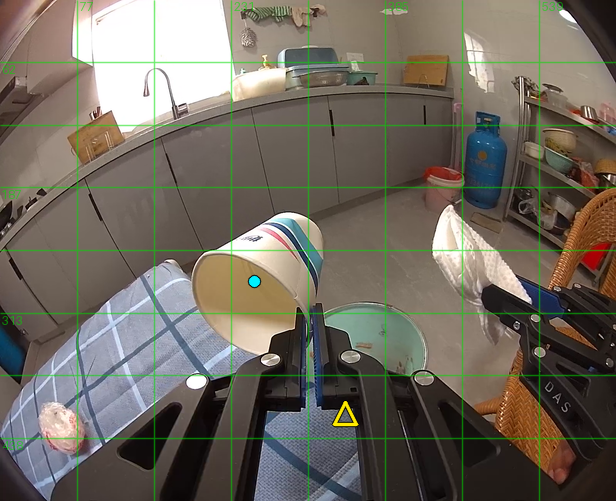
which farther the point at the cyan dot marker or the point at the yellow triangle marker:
point at the yellow triangle marker
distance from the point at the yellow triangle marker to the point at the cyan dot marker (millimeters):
165
